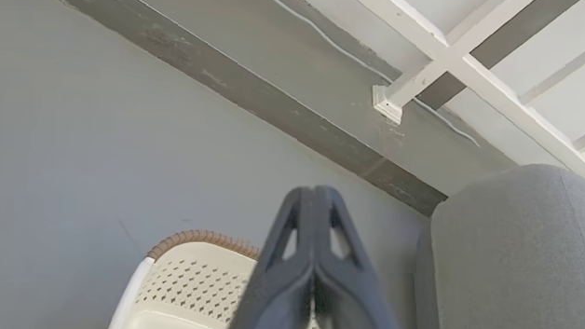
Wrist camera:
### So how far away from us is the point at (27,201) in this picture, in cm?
Looks like 49.8 cm.

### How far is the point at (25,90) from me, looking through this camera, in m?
0.564 m from the camera.

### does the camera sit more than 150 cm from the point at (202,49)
No.

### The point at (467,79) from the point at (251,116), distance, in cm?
Somewhere around 41.3 cm.

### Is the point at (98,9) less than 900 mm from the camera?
Yes.

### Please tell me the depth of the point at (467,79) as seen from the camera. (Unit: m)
About 0.855 m from the camera.

